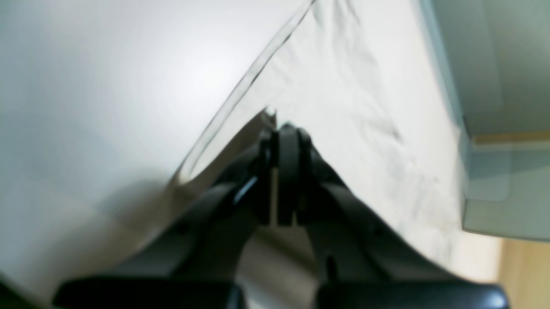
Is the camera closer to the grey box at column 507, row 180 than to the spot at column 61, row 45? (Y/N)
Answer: N
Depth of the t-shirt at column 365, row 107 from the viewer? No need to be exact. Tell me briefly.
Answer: Depth: 15 inches.
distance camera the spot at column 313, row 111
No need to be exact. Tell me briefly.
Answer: 12 inches from the camera.
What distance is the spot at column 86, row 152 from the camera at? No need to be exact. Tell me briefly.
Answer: The depth is 6 inches.
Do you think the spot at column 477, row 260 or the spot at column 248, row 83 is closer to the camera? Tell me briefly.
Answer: It looks like the spot at column 248, row 83 is nearer.
